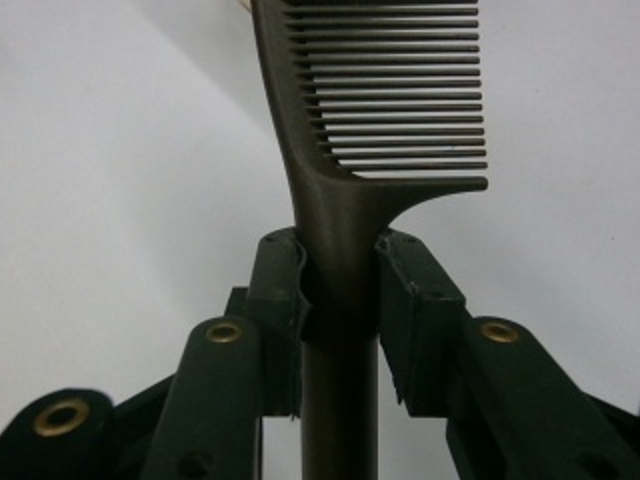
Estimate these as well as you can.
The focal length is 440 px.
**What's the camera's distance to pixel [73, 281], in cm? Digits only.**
18.8

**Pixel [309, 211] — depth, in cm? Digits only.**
9.3

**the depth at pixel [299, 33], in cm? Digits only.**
9.2

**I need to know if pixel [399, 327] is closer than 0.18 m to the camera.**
Yep

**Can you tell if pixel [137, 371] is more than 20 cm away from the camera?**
Nope

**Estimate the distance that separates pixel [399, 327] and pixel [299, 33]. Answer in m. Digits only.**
0.064

